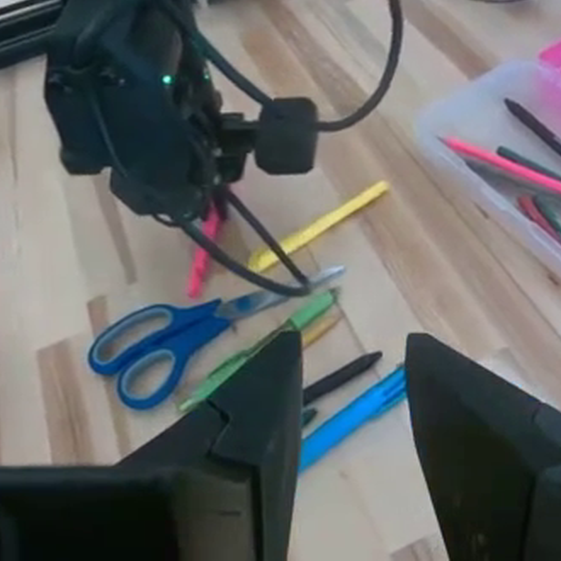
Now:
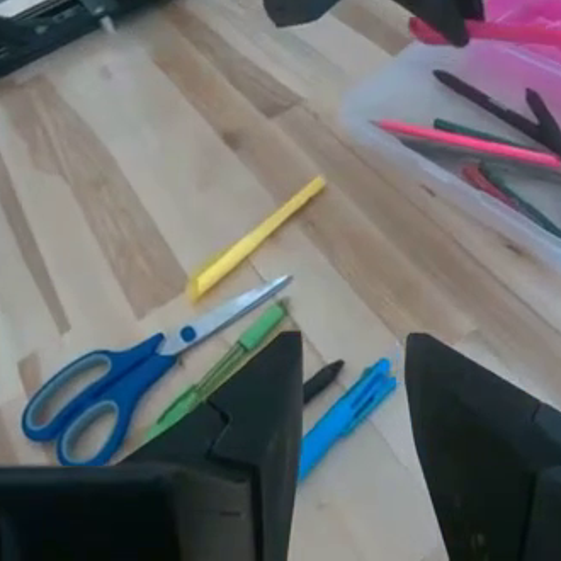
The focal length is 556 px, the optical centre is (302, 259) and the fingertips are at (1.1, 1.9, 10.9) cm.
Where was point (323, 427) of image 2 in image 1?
[355, 408]
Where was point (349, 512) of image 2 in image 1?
[369, 489]
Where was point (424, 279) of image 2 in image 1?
[465, 293]
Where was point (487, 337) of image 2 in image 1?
[515, 356]
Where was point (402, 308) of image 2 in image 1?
[441, 315]
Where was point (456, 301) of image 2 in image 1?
[492, 319]
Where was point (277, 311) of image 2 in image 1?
[328, 298]
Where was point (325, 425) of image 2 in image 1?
[357, 407]
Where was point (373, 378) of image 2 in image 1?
[404, 372]
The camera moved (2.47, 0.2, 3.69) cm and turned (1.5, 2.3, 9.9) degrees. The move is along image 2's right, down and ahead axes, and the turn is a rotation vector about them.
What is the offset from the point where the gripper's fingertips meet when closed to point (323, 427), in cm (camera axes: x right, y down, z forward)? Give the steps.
Same point in image 1: (355, 408)
Lens distortion: small
Without the rotation = (355, 408) rotated by (-1.5, -2.3, -9.9) degrees = (359, 414)
Shift in x = 359 - 323 = 36 px
Pixels from centre = 359 - 302 = 57 px
Depth = (focal length × move right - pixels from centre × move ahead) / shift = (556 × 2.47 - 57 × 3.69) / 36 = (1373.32 - 210.33) / 36 = 1162.99 / 36 = 32.3 cm
Right of the camera = (x - centre x) × depth / focal length = (323 - 302) × 32.3 / 556 = 1.2 cm
Down from the camera = (y - centre y) × depth / focal length = (427 - 259) × 32.3 / 556 = 9.8 cm
From the fingertips = (right, down, depth) - fingertips = (1.2, 9.8, 32.3) - (1.1, 1.9, 10.9) = (0.1, 7.9, 21.4) cm
Between the fingers? no
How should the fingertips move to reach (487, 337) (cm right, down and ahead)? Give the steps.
Same point in image 1: (515, 356)
Lens distortion: small
Without the rotation = (515, 356) rotated by (-1.5, -2.3, -9.9) degrees = (505, 334)
Shift in x = 505 - 487 = 18 px
Pixels from centre = 505 - 302 = 203 px
Depth = (focal length × move right - pixels from centre × move ahead) / shift = (556 × 2.47 - 203 × 3.69) / 18 = (1373.32 - 749.07) / 18 = 624.25 / 18 = 34.7 cm
Right of the camera = (x - centre x) × depth / focal length = (487 - 302) × 34.7 / 556 = 11.5 cm
Down from the camera = (y - centre y) × depth / focal length = (337 - 259) × 34.7 / 556 = 4.9 cm
From the fingertips = (right, down, depth) - fingertips = (11.5, 4.9, 34.7) - (1.1, 1.9, 10.9) = (10.4, 3.0, 23.8) cm
Between the fingers? no
